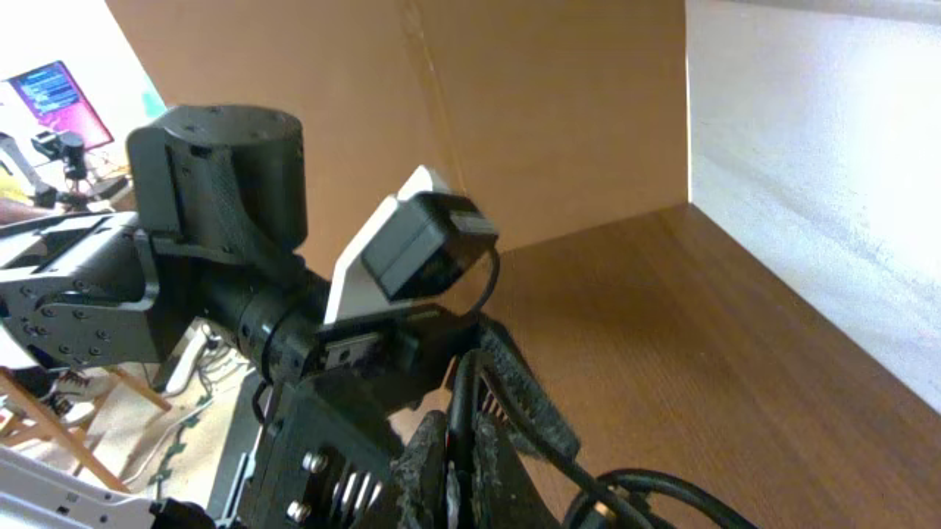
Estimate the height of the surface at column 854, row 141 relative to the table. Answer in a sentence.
Its height is 24 cm.
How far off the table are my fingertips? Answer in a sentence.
The tips are 43 cm up.
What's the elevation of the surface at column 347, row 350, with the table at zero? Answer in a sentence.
It's 38 cm up.
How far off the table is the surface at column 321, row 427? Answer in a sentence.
It's 40 cm up.
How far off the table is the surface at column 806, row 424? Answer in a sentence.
Its height is 0 cm.
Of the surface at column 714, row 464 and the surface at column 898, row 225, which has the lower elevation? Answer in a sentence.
The surface at column 714, row 464 is lower.
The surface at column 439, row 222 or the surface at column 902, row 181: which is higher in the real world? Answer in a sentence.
The surface at column 439, row 222 is higher.
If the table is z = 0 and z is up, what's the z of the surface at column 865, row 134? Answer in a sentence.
Its height is 25 cm.
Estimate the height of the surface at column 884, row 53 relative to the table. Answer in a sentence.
It's 33 cm up.
